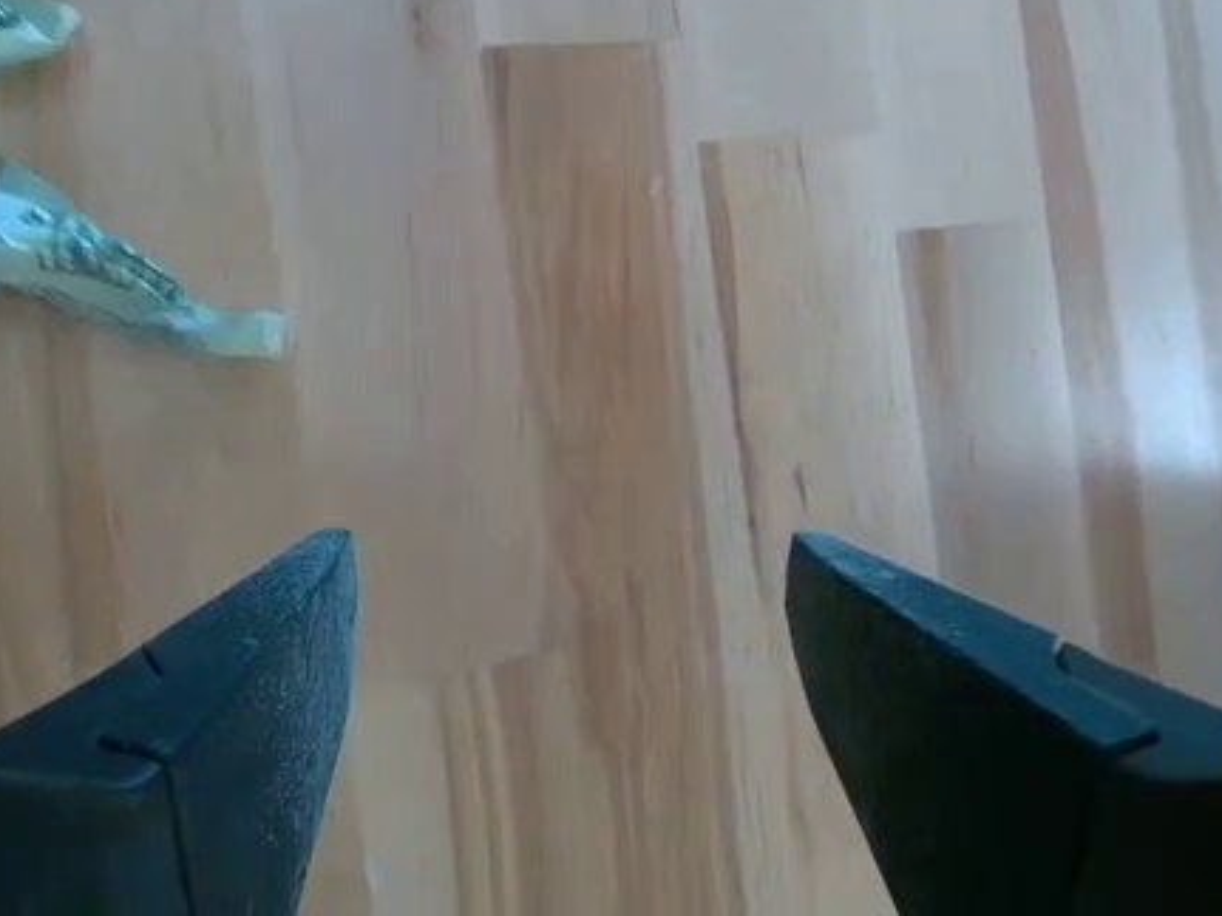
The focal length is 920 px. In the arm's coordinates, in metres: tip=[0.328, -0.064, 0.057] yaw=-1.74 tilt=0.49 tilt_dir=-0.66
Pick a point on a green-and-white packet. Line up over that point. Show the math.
Green-and-white packet: at (24, 245)
Going straight down, the gripper lands at: (457, 529)
Gap right in the image ≈ -0.073 m
Gap up in the image ≈ 0.045 m
Image right, in the arm's axes = (cos(yaw), sin(yaw)) = (cos(-1.74), sin(-1.74)) = (-0.168, -0.986)
Image up, in the arm's axes = (-sin(yaw), cos(yaw)) = (0.986, -0.168)
Move = gap right * image right + gap up * image up = -0.073 * (-0.168, -0.986) + 0.045 * (0.986, -0.168) = (0.057, 0.064) m
New position = tip + move = (0.328, -0.064) + (0.057, 0.064) = (0.385, 0.000) m
Length of the move = sqrt(0.057^2 + 0.064^2) = 0.086 m
Lined up already (within 0.02 m)? 0.086 >= 0.02, so no
